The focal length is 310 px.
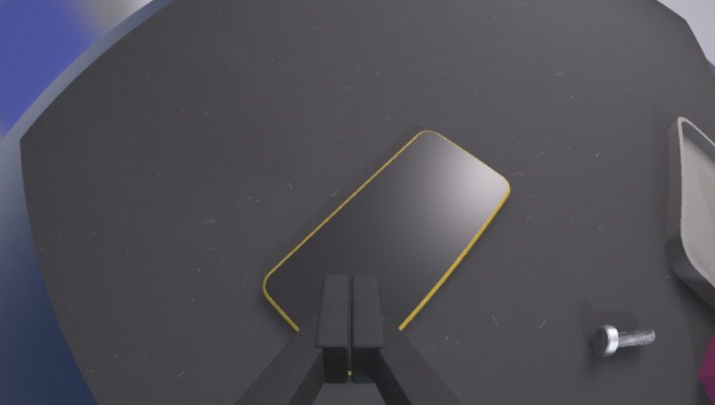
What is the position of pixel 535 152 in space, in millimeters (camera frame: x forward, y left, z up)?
(213, -138, 39)

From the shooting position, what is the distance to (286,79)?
0.271m

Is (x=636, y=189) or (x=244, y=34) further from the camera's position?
(x=244, y=34)

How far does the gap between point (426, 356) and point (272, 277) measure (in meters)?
0.097

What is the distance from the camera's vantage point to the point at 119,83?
317mm

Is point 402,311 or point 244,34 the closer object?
point 402,311

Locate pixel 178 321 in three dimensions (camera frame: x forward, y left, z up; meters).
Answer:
(0.169, 0.115, -0.077)

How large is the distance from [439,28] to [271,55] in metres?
0.185

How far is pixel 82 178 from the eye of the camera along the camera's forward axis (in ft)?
0.785

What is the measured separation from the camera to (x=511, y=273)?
0.171 metres

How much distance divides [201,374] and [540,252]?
0.731 feet

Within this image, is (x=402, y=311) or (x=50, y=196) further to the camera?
(x=50, y=196)

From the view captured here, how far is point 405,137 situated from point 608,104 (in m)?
0.228

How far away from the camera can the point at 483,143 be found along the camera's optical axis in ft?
0.719

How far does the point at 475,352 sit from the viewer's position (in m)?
0.151

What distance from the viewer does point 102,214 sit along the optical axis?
21.4 cm

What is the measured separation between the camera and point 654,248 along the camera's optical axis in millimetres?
164
